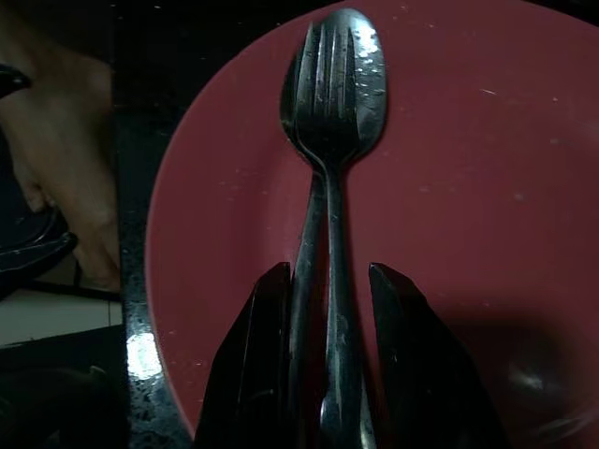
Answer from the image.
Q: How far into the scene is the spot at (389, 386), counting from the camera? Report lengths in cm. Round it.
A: approximately 8 centimetres
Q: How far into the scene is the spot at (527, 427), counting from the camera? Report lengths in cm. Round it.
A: approximately 11 centimetres
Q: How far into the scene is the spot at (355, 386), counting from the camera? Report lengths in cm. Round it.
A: approximately 9 centimetres
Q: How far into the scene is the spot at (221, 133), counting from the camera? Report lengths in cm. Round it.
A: approximately 13 centimetres
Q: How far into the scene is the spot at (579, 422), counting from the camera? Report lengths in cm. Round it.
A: approximately 11 centimetres
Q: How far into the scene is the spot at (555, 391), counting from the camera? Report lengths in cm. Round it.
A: approximately 11 centimetres
